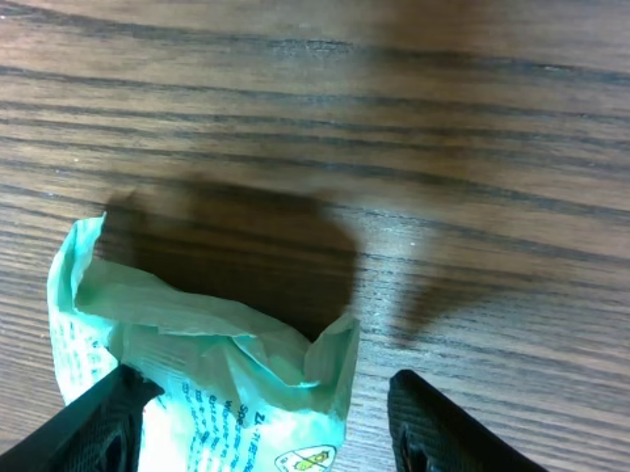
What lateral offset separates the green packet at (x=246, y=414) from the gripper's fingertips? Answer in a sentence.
Measured left/right from the fingertips, the green packet at (x=246, y=414) sits 6 millimetres to the left.
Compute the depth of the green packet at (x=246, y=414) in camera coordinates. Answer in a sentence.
Judging by eye, the green packet at (x=246, y=414) is 84 millimetres from the camera.
